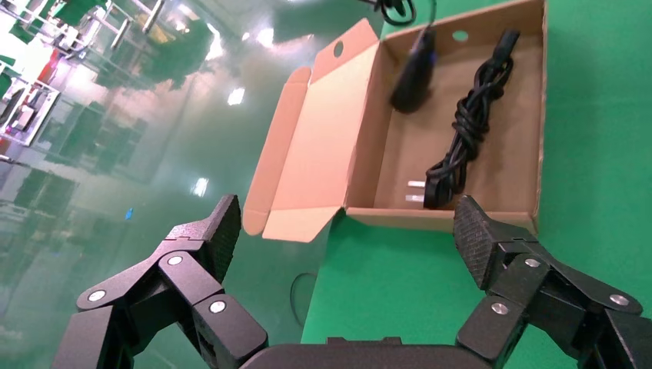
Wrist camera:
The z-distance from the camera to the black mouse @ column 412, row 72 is 0.396 m.
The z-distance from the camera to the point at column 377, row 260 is 0.378 m.
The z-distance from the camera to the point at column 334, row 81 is 0.493 m.
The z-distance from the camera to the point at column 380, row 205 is 0.400 m.
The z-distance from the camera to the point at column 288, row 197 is 0.477 m.
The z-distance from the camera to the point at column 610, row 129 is 0.294 m.
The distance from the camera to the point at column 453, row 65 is 0.409 m.
